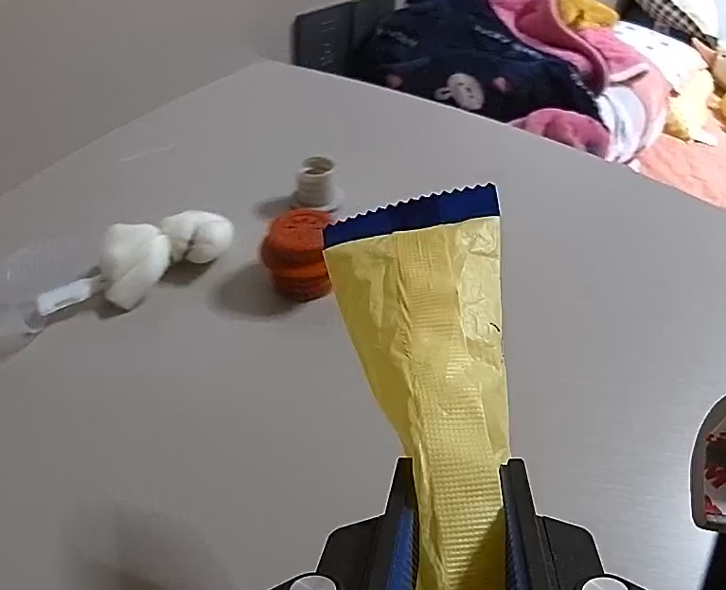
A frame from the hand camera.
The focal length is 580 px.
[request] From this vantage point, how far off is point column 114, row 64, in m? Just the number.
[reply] 0.428
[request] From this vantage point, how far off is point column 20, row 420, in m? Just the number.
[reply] 0.235
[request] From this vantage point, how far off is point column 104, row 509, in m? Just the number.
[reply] 0.204
